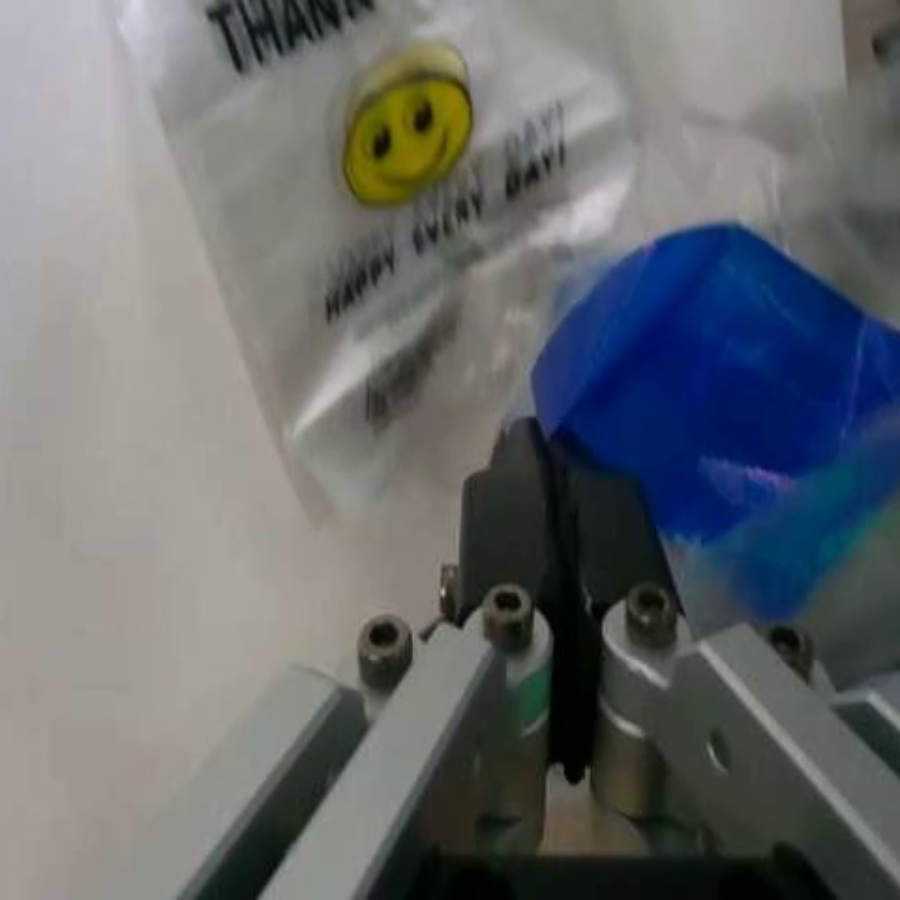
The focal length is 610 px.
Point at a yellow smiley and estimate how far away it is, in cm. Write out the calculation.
Location: (409, 122)
Edges: (347, 124), (473, 124)
Apparent size = 473 - 347 = 126 px
Physical size ~ 9.3 cm
Distance from the camera = focal length * physical size / apparent size = 610 * 9.3 / 126 = 45.0 cm
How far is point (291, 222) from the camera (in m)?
0.413
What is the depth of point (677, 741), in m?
0.081
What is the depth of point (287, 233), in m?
0.412
